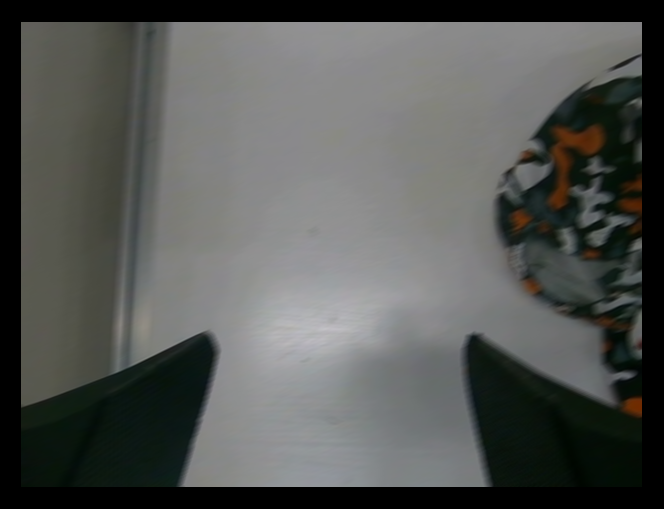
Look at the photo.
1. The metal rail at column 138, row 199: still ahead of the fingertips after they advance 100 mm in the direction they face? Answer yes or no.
yes
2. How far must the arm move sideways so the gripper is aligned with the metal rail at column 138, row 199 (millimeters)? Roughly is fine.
left 210
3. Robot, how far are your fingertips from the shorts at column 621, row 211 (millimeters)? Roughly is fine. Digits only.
312
